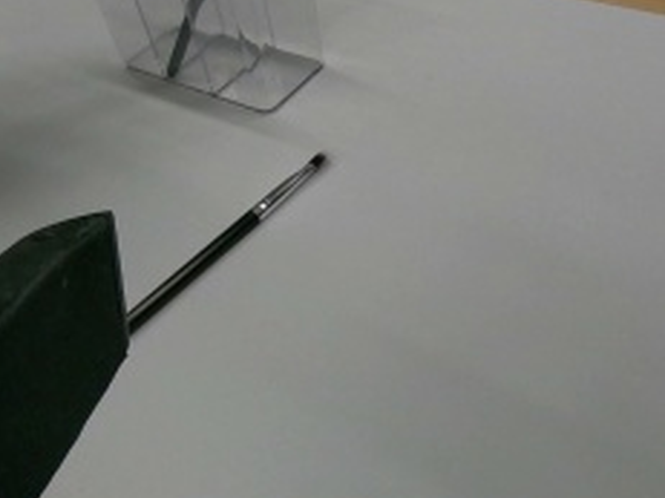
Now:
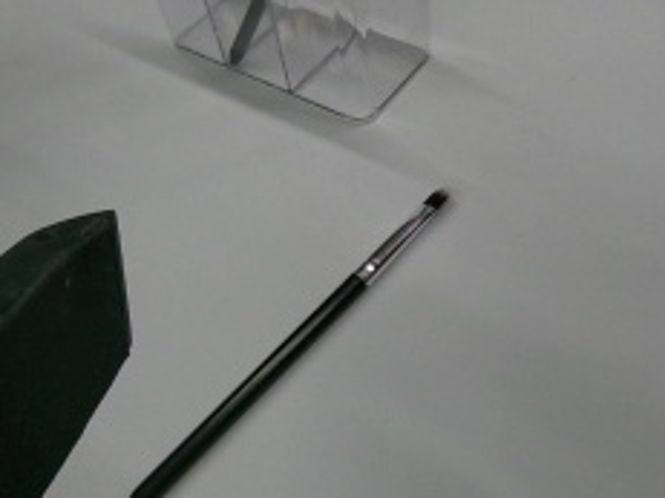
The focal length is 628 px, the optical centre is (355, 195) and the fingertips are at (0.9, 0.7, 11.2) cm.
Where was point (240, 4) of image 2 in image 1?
[175, 34]
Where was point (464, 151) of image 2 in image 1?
[349, 131]
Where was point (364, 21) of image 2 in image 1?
[260, 38]
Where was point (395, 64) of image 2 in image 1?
[294, 71]
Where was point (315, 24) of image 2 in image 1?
[234, 47]
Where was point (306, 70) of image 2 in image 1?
[227, 79]
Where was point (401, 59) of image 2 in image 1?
[299, 67]
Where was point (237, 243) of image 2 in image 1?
[164, 199]
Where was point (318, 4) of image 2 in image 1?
[231, 29]
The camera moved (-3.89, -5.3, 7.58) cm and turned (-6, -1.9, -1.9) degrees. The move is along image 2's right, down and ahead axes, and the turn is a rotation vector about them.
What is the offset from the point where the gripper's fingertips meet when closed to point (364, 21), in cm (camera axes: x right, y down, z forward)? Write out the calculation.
Same point in image 1: (260, 38)
Lens distortion: small
With the camera's turn undone = (260, 38) rotated by (6, 1.9, 1.9) degrees = (285, -36)
Parallax in x = 285 − 364 = -79 px
Pixels from centre = 285 − 355 = -70 px
Depth = (focal length × move right − pixels from centre × move ahead) ÷ parallax = (628 × (-3.89) − (-70) × 7.58) ÷ (-79) = (-2442.92 − (-530.6)) ÷ (-79) = -1912.32 ÷ (-79) = 24.2 cm
Right of the camera = (x − centre x) × depth ÷ focal length = (364 − 355) × 24.2 ÷ 628 = 0.3 cm
Down from the camera = (y − centre y) × depth ÷ focal length = (21 − 195) × 24.2 ÷ 628 = -6.7 cm
Offset = (right, down, depth) − fingertips = (0.3, -6.7, 24.2) − (0.9, 0.7, 11.2) = (-0.6, -7.4, 13.0) cm
Between the fingers? no
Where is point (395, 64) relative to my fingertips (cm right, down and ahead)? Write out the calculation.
Same point in image 1: (294, 71)
Lens distortion: small
With the camera's turn undone = (294, 71) rotated by (6, 1.9, 1.9) degrees = (319, 0)
Parallax in x = 319 − 395 = -76 px
Pixels from centre = 319 − 355 = -36 px
Depth = (focal length × move right − pixels from centre × move ahead) ÷ parallax = (628 × (-3.89) − (-36) × 7.58) ÷ (-76) = (-2442.92 − (-272.88)) ÷ (-76) = -2170.04 ÷ (-76) = 28.6 cm
Right of the camera = (x − centre x) × depth ÷ focal length = (395 − 355) × 28.6 ÷ 628 = 1.8 cm
Down from the camera = (y − centre y) × depth ÷ focal length = (64 − 195) × 28.6 ÷ 628 = -6.0 cm
Offset = (right, down, depth) − fingertips = (1.8, -6.0, 28.6) − (0.9, 0.7, 11.2) = (0.9, -6.7, 17.4) cm
Between the fingers? no
